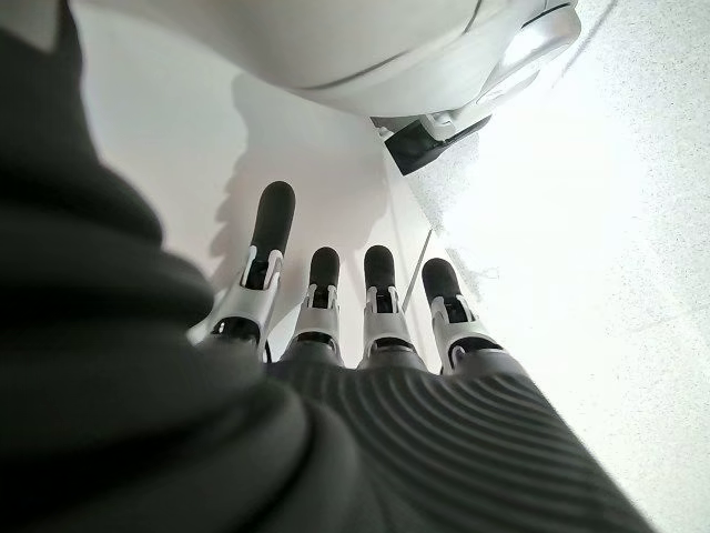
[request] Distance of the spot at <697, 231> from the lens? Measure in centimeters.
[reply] The camera sees the spot at <697, 231> at a depth of 45.0cm.
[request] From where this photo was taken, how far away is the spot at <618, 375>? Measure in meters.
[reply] Looking through the camera, the spot at <618, 375> is about 0.539m away.
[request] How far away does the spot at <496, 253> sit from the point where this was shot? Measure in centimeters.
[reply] From the lens, the spot at <496, 253> is about 57.2cm away.
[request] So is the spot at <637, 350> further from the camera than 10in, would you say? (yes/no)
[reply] yes
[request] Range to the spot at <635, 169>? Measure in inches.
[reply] Relative to the camera, the spot at <635, 169> sits at a depth of 18.2in.
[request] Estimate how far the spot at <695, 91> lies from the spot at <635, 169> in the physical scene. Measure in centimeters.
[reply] Between the spot at <635, 169> and the spot at <695, 91>, the distance is 11.3cm.
